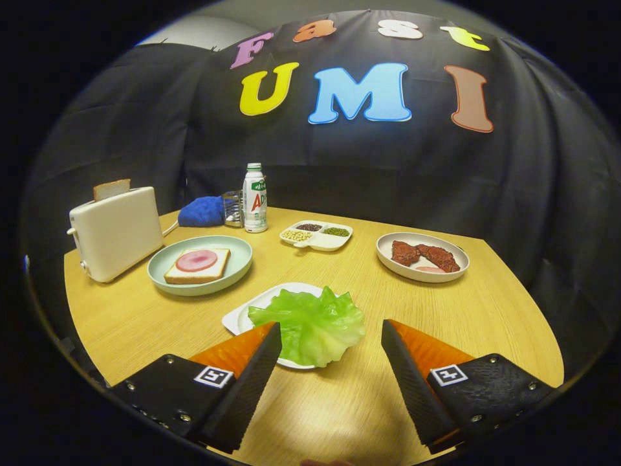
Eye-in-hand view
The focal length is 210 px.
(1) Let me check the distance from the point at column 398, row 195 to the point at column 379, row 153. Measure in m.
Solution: 0.159 metres
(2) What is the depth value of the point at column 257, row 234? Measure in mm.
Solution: 537 millimetres
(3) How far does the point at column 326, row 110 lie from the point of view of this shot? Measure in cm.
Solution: 57.6 centimetres
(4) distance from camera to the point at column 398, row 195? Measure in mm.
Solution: 597 millimetres
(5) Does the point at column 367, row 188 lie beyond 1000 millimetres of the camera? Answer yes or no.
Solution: no
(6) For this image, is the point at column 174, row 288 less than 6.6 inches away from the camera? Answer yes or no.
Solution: no
